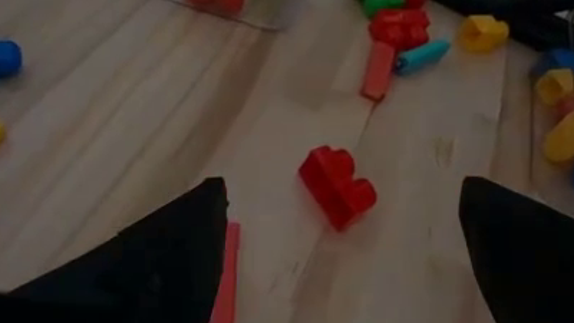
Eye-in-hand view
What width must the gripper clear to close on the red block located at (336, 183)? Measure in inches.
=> Best guess: 1.6 in.
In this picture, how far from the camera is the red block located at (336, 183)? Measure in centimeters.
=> Depth: 37.1 cm.
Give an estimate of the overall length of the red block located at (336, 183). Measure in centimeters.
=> That's around 6.6 cm.
